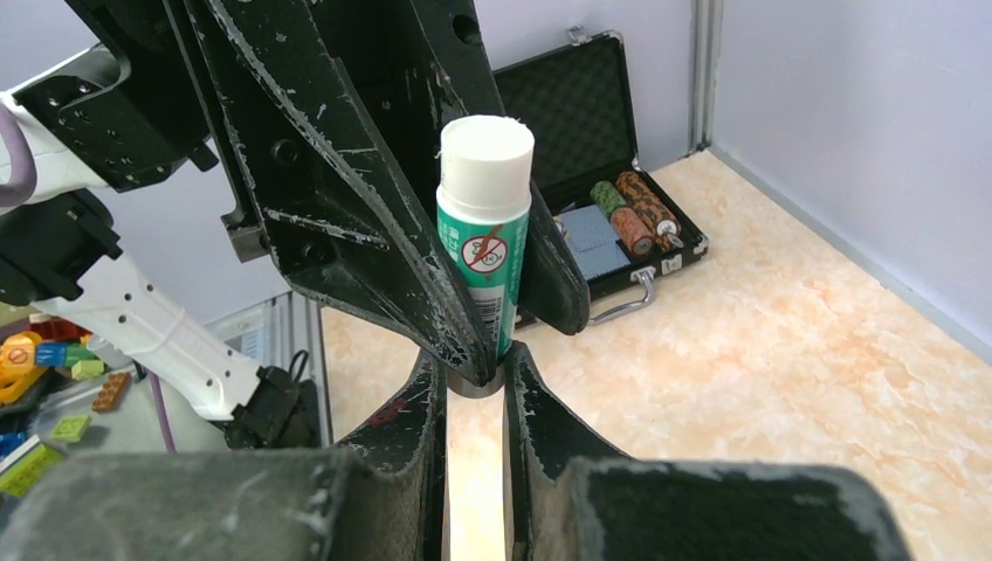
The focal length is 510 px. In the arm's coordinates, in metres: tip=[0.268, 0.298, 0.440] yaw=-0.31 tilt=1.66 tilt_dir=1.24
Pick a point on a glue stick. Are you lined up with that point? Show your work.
Glue stick: at (487, 143)
Spot straight below the gripper: (482, 353)
Gap right in the image: about 0.016 m
Gap up in the image: about -0.007 m, after correcting for the viewing angle (in raw pixels, the point is above the landing spot)
Image right, in the arm's axes = (cos(yaw), sin(yaw)) = (cos(-0.31), sin(-0.31)) = (0.952, -0.305)
Image up, in the arm's axes = (-sin(yaw), cos(yaw)) = (0.305, 0.952)
Move = gap right * image right + gap up * image up = 0.016 * (0.952, -0.305) + (-0.007) * (0.305, 0.952) = (0.013, -0.012) m
Target = tip + move = (0.268, 0.298) + (0.013, -0.012) = (0.281, 0.286) m
Length of the move = sqrt(0.013^2 + (-0.012)^2) = 0.018 m
Lined up (within 0.02 m)? 0.018 < 0.02, so yes
